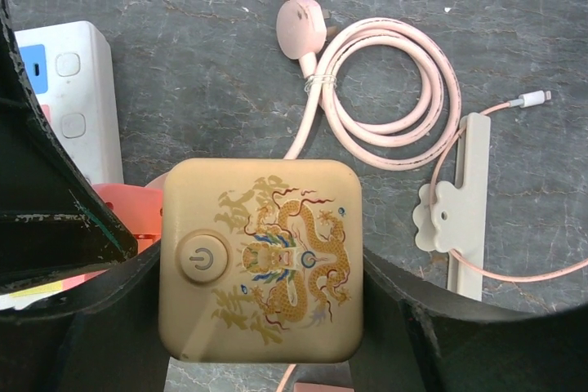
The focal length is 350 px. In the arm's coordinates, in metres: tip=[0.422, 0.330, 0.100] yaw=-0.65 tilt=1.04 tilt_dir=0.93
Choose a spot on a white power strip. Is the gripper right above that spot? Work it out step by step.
White power strip: at (65, 49)
Going straight down, the gripper lands at: (258, 236)
Error right in the image ≈ -0.128 m
Error up in the image ≈ 0.124 m
Image right, in the arm's axes = (cos(yaw), sin(yaw)) = (cos(-0.65), sin(-0.65)) = (0.796, -0.605)
Image up, in the arm's axes = (-sin(yaw), cos(yaw)) = (0.605, 0.796)
Move = error right · image right + error up · image up = -0.128 · (0.796, -0.605) + 0.124 · (0.605, 0.796) = (-0.027, 0.176) m
Target = tip + move = (0.422, 0.330) + (-0.027, 0.176) = (0.395, 0.506) m
Length of the move = √((-0.027)² + 0.176²) = 0.178 m
Lined up (within 0.02 m)? 0.178 ≥ 0.02, so no
